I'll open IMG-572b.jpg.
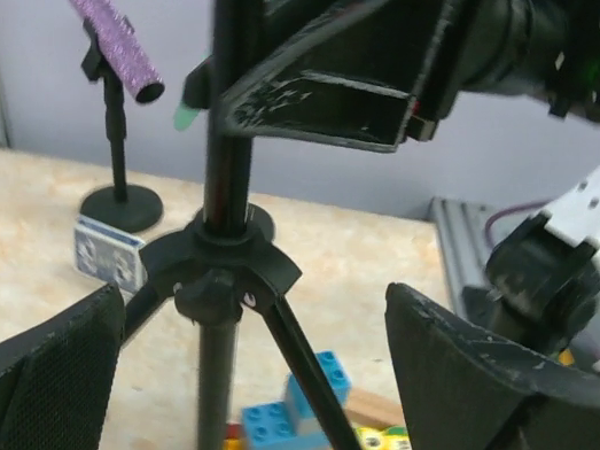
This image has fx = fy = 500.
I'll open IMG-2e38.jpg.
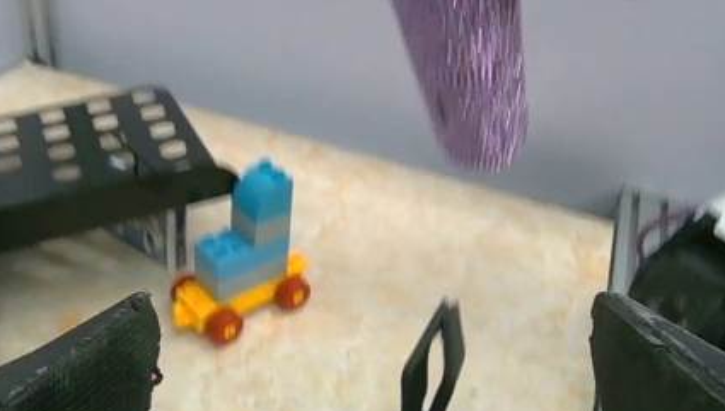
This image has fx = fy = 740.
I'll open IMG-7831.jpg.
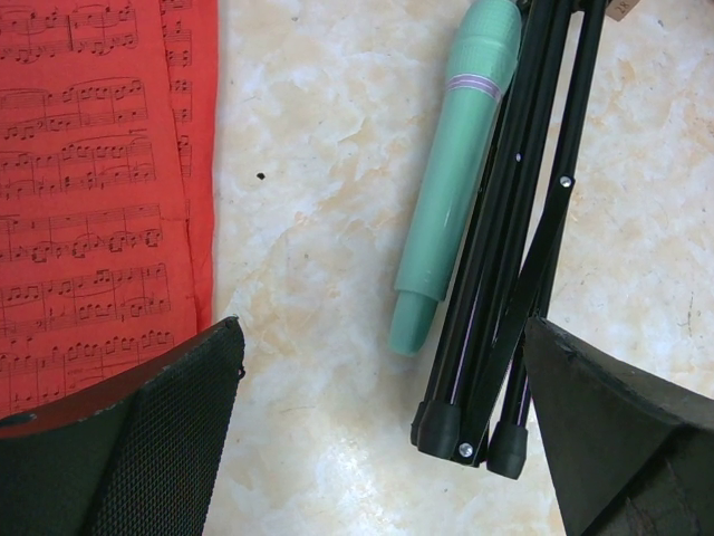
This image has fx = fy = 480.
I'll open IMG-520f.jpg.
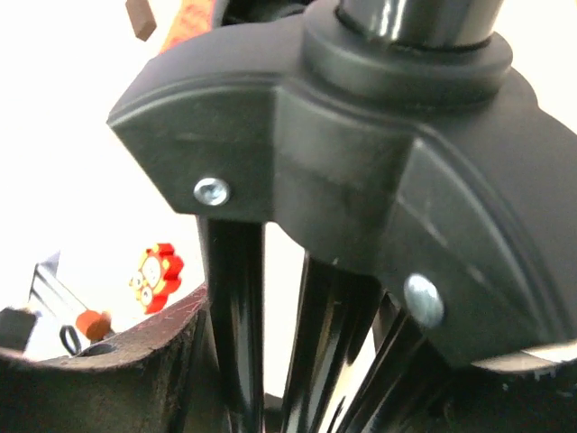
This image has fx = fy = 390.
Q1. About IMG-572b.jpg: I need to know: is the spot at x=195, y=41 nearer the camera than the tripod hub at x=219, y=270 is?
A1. nope

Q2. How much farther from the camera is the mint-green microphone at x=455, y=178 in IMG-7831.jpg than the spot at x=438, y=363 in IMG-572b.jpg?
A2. 17.9 centimetres

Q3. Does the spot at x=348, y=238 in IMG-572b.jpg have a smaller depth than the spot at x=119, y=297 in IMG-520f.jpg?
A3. nope

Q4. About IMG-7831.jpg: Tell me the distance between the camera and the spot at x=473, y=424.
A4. 22.6 centimetres

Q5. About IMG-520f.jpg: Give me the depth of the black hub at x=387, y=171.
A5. 5.2 centimetres

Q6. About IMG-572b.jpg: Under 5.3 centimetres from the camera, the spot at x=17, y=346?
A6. nope

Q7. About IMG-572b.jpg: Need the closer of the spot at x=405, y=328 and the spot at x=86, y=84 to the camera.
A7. the spot at x=405, y=328

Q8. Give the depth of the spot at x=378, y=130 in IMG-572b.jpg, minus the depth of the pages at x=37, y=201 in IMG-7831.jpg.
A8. -8.0 centimetres

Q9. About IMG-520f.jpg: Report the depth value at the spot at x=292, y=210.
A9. 6.2 centimetres

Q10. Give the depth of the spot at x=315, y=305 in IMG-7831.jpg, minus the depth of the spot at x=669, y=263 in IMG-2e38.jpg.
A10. -15.7 centimetres

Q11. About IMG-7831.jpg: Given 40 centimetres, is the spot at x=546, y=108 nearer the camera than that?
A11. yep

